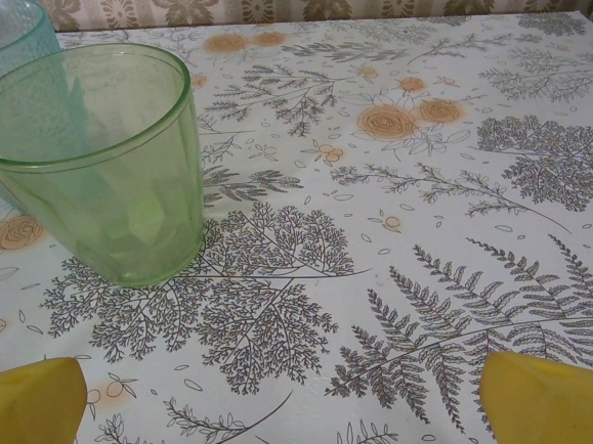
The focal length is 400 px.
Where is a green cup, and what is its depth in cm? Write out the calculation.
Location: (87, 132)
Edges: (33, 61), (201, 238)
Size in the image = sqrt((201 - 33)^2 + (238 - 61)^2) = 244 px
Actual size ≈ 10.6 cm
Depth = focal length * actual size / size in the image = 400 * 10.6 / 244 = 17.4 cm
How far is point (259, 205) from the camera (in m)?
0.234
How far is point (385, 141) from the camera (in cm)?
26.8
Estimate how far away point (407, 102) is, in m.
0.296
